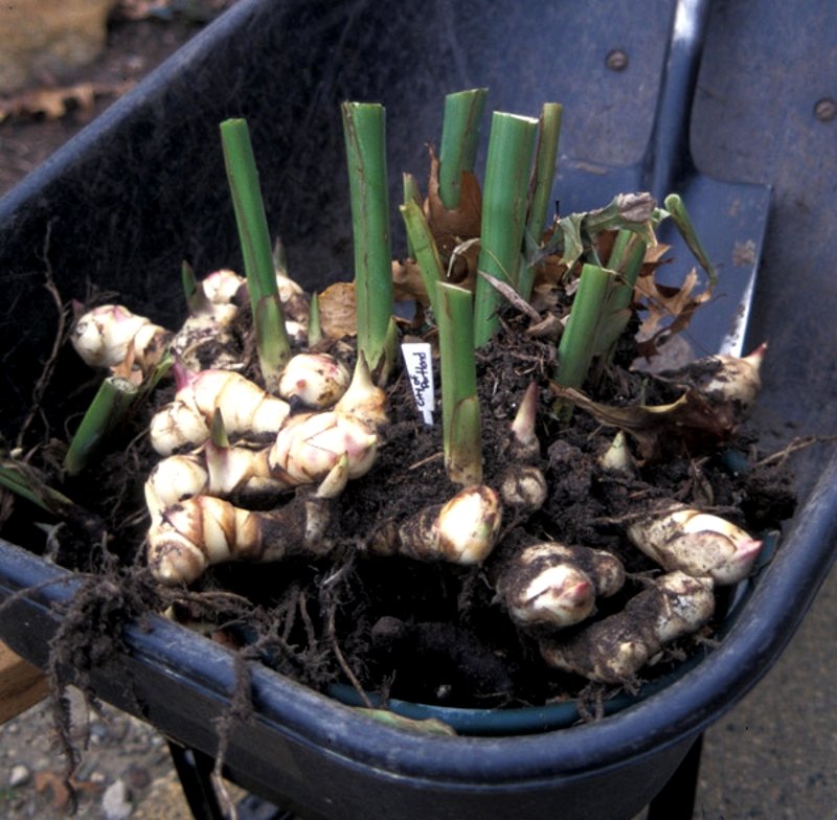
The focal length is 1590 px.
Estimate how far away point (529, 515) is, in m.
1.036
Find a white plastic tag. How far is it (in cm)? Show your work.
Pixel: (421, 377)
Edge pixels: (413, 342), (429, 424)
Size in pixels = √((429 − 413)² + (424 − 342)²) = 84 px
Real size ≈ 5.7 cm
Distance = focal length × real size / size in pixels = 1590 × 5.7 / 84 = 107.9 cm
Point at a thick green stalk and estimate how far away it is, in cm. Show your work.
Pixel: (369, 226)
Edge pixels: (363, 103), (380, 379)
Size in pixels = √((380 − 363)² + (379 − 103)²) = 277 px
Real size ≈ 19.0 cm
Distance = focal length × real size / size in pixels = 1590 × 19.0 / 277 = 109.1 cm
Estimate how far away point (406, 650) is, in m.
1.047
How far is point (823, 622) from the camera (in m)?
1.841
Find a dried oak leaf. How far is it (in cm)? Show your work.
Pixel: (665, 423)
Edge pixels: (557, 395), (737, 431)
Size in pixels = √((737 − 557)² + (431 − 395)²) = 184 px
Real size ≈ 12.7 cm
Distance = focal length × real size / size in pixels = 1590 × 12.7 / 184 = 109.7 cm
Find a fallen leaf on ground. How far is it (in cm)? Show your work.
Pixel: (62, 788)
Edge pixels: (35, 783), (99, 791)
Size in pixels = √((99 − 35)² + (791 − 783)²) = 64 px
Real size ≈ 6.7 cm
Distance = focal length × real size / size in pixels = 1590 × 6.7 / 64 = 166.5 cm
